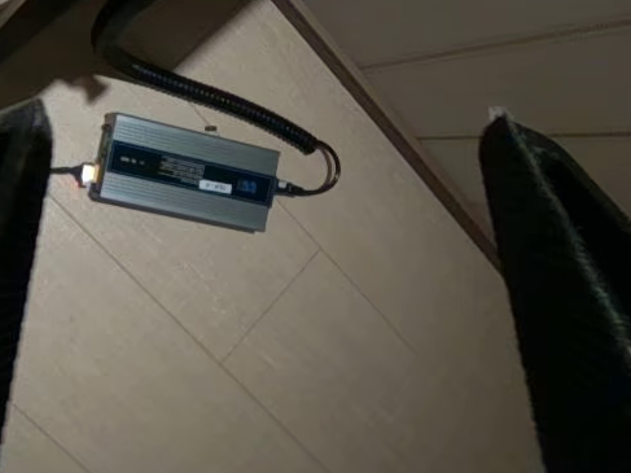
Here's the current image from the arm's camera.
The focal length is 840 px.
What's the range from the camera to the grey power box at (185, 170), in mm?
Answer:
1003 millimetres.
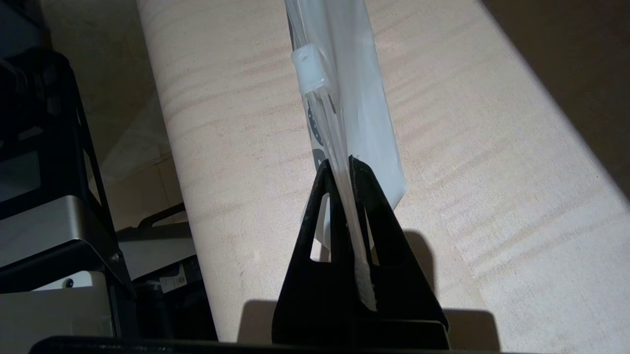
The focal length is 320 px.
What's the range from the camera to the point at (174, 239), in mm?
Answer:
736 millimetres.
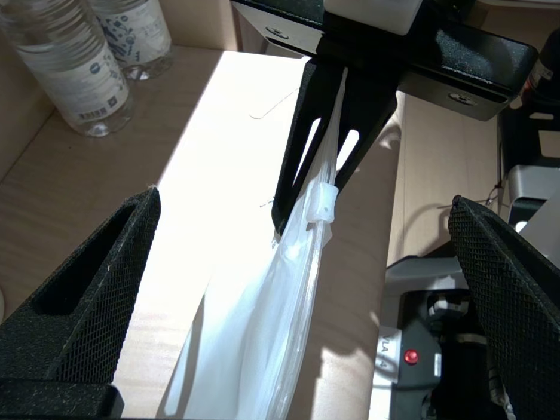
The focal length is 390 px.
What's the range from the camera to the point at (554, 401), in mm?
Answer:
74 millimetres.
